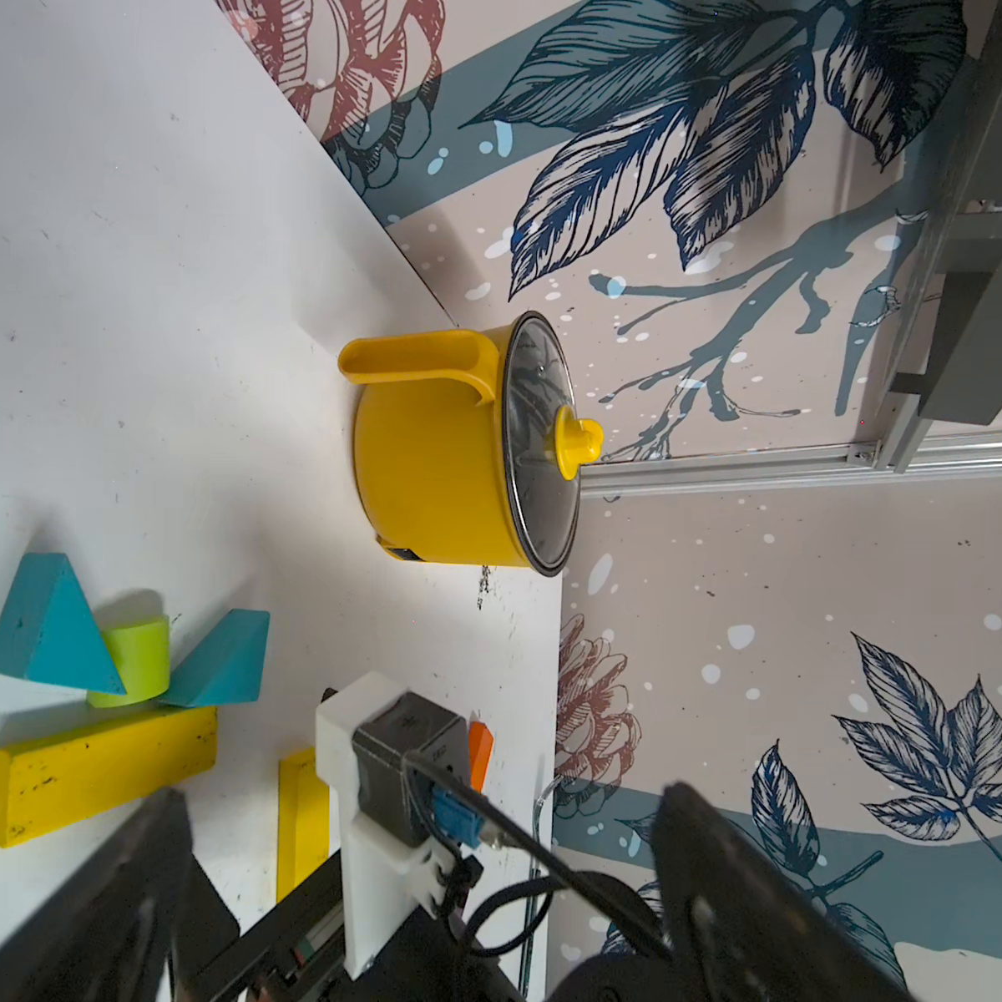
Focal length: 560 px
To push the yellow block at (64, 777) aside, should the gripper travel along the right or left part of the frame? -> left
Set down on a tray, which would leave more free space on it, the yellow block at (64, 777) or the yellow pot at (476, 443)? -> the yellow block
